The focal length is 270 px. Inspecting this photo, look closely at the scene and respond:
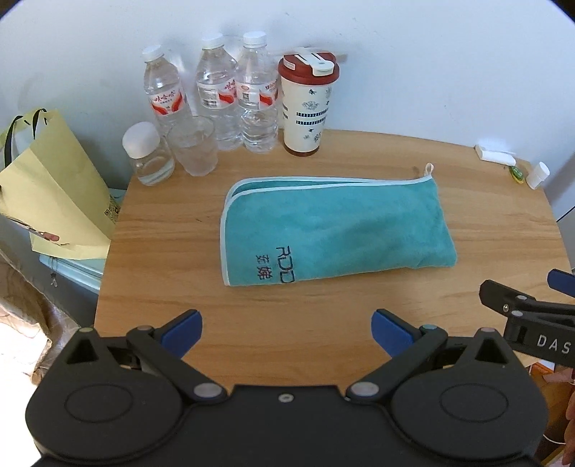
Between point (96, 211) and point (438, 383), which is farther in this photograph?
point (96, 211)

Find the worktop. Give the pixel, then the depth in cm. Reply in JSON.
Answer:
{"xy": [162, 252], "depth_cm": 38.8}

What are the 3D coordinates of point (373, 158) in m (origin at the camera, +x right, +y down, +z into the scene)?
(0.165, -0.160, 0.487)

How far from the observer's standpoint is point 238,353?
320 millimetres

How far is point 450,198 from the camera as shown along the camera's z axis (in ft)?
1.444

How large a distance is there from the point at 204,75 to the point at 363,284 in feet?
1.263

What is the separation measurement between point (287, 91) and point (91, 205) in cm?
39.3

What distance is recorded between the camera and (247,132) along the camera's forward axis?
44.1cm

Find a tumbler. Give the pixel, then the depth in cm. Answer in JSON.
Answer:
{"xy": [307, 104], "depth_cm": 37.8}

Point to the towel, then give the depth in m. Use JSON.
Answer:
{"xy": [334, 230], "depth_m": 0.397}

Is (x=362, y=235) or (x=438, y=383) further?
(x=362, y=235)

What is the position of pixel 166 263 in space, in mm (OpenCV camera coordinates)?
(-185, 34, 379)

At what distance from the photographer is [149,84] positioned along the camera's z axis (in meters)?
0.329

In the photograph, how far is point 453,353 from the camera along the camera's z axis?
7.7 cm

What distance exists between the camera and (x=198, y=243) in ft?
1.293

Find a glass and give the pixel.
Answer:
(194,147)

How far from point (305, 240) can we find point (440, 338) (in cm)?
31.3

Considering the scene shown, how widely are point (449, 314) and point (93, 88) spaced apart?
0.716 meters

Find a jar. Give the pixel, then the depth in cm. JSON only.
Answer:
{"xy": [147, 155], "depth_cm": 39.7}

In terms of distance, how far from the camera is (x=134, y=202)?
1.410 feet

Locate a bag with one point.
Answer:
(54,187)

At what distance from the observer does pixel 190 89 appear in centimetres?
38.7
